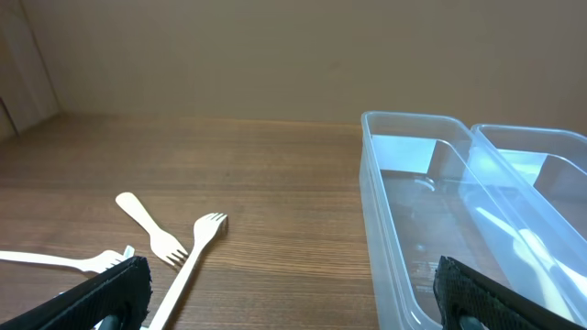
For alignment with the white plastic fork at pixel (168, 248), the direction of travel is left.
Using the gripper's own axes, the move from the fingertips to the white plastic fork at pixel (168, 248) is 13.2 cm to the left, 14.3 cm down and 17.0 cm forward.
